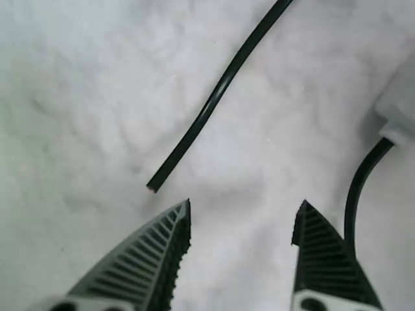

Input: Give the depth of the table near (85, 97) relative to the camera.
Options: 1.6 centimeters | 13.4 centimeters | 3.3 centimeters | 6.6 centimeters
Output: 13.4 centimeters
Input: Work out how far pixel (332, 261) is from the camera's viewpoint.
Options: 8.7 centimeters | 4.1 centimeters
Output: 8.7 centimeters
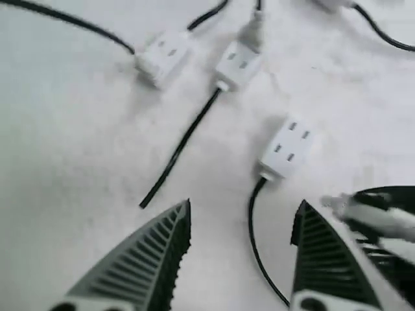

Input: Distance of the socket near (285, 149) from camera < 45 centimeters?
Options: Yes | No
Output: Yes
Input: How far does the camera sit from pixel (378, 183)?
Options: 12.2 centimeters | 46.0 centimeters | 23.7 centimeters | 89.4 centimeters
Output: 23.7 centimeters
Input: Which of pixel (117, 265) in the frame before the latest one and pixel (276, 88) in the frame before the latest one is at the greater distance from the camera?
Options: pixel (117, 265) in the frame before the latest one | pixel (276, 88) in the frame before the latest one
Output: pixel (276, 88) in the frame before the latest one
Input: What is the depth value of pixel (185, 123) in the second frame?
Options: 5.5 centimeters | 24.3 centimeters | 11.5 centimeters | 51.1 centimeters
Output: 24.3 centimeters
